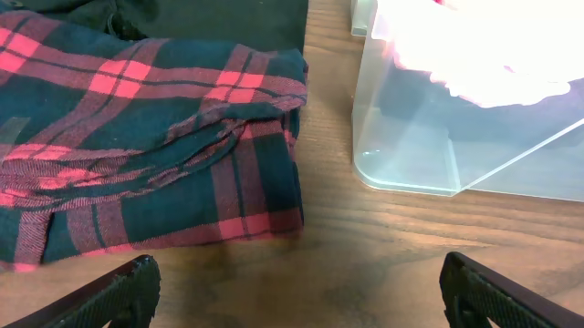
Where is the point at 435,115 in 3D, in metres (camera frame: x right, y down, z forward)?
(0.063, -0.022, 0.132)

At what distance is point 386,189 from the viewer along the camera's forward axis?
0.691ft

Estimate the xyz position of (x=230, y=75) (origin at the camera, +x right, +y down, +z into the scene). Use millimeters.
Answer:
(-42, -59, 195)

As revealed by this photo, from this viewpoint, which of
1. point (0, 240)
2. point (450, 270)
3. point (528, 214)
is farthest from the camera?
point (528, 214)

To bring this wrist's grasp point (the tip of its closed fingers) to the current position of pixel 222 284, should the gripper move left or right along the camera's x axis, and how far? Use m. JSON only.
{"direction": "left", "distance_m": 0.041}

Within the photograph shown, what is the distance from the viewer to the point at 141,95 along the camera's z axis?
191 millimetres

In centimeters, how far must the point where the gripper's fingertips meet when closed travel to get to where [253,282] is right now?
8.9

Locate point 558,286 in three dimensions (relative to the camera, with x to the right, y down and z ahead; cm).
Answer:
(16.6, 7.7, 18.4)

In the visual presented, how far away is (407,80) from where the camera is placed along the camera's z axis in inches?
4.53

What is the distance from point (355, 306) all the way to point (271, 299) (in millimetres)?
49

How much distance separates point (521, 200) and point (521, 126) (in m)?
0.11

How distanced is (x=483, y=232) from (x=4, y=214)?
0.939 ft

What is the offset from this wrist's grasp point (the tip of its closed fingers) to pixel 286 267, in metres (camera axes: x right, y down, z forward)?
(-0.003, 0.029, 0.084)

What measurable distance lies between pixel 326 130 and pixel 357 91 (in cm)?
4.6

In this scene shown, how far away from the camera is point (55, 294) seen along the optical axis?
0.533ft

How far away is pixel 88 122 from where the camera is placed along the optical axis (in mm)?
180

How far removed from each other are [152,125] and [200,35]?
134 millimetres

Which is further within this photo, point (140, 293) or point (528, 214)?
point (528, 214)

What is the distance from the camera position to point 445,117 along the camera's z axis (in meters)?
0.13

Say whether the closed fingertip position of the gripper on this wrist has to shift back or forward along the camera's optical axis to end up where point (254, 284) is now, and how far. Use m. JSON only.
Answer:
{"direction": "forward", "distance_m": 0.077}

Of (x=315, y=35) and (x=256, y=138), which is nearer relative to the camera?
(x=256, y=138)

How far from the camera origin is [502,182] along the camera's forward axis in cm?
19.7

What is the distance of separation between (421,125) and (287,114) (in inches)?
3.49

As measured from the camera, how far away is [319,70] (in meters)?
0.27

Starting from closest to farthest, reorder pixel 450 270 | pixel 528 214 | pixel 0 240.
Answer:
pixel 450 270 → pixel 0 240 → pixel 528 214

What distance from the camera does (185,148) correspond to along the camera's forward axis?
176 millimetres

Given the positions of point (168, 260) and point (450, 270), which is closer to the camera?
point (450, 270)
